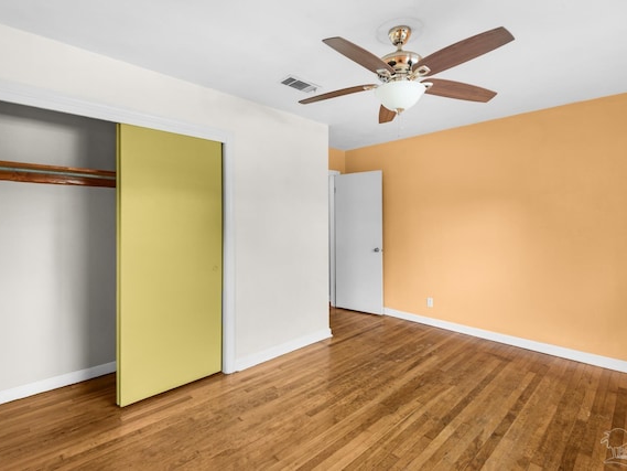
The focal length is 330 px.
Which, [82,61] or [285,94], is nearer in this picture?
[82,61]

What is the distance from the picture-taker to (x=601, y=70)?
8.36 feet

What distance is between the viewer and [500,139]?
374 cm

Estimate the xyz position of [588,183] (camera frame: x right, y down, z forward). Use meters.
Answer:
(2.74, -0.51, 3.19)

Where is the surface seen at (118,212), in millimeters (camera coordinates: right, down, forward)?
(-1455, -173, 2455)

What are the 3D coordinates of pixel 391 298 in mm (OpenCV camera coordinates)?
(1173, 938, 4845)

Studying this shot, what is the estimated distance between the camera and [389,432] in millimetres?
2152

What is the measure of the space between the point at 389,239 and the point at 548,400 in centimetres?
273

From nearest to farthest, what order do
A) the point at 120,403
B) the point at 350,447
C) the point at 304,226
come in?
the point at 350,447 → the point at 120,403 → the point at 304,226

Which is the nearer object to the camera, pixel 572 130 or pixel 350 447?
pixel 350 447

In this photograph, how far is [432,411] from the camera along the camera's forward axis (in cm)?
239

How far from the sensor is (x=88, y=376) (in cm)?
294

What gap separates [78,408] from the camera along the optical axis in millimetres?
2462

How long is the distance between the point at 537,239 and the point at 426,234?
128 centimetres

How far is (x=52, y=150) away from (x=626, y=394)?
5.16m

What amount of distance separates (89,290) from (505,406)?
143 inches

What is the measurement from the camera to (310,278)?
380 centimetres

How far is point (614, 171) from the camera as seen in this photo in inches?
120

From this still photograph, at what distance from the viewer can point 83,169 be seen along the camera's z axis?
2807 millimetres

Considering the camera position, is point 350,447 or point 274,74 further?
point 274,74

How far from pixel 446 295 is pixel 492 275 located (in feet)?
2.06

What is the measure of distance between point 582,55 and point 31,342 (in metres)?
4.77

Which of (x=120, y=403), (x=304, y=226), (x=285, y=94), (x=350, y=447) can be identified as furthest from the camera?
(x=304, y=226)
